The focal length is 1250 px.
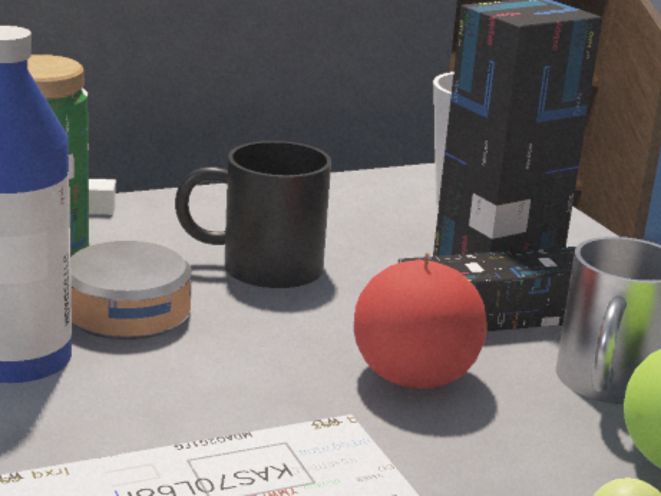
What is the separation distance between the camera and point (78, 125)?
84.3 cm

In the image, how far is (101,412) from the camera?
0.714 meters

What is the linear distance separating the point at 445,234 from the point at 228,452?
302mm

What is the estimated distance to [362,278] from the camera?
90.1cm

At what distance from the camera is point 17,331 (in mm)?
722

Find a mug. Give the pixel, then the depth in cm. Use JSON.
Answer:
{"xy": [267, 212], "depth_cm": 85.4}

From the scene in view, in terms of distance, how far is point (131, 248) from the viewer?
83.7 centimetres

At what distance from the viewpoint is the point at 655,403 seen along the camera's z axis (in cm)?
67.2

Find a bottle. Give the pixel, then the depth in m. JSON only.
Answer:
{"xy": [9, 220], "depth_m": 0.693}

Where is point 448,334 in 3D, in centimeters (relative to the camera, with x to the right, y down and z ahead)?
(6.7, 5.0, 72.5)

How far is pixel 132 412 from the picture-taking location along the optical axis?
2.350ft

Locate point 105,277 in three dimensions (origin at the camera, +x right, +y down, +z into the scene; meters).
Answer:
(-0.144, 0.019, 0.795)

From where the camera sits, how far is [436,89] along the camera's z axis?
0.997m
